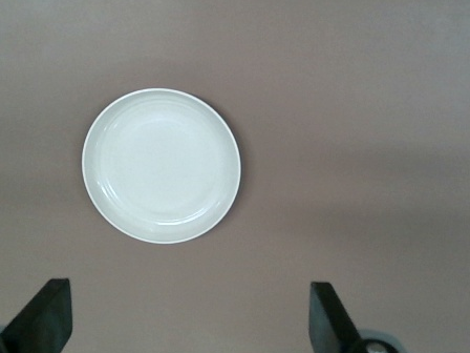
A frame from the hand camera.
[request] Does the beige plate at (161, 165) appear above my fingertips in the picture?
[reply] Yes.
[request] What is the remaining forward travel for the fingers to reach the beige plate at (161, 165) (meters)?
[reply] 0.362 meters forward.
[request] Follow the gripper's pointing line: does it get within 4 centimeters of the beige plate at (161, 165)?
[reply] no
